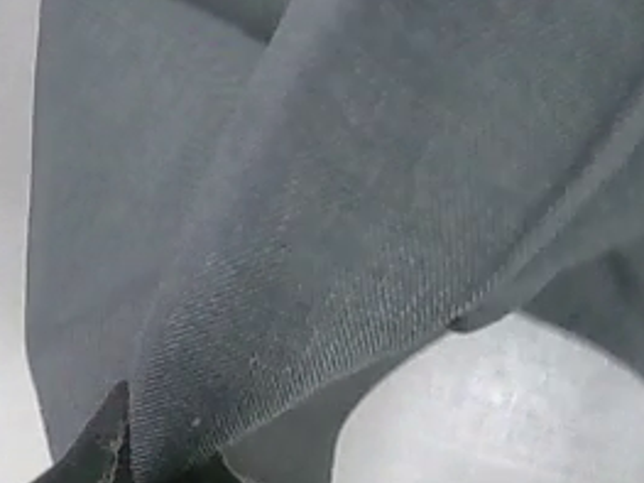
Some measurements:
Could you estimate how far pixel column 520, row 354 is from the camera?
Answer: Looks like 305 millimetres.
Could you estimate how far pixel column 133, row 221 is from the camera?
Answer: Looks like 273 millimetres.
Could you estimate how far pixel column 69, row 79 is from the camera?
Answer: Looks like 277 millimetres.
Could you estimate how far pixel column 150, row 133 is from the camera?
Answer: Looks like 273 millimetres.
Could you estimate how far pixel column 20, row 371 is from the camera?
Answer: Looks like 278 millimetres.
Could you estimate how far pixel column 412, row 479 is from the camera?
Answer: Looks like 299 millimetres.
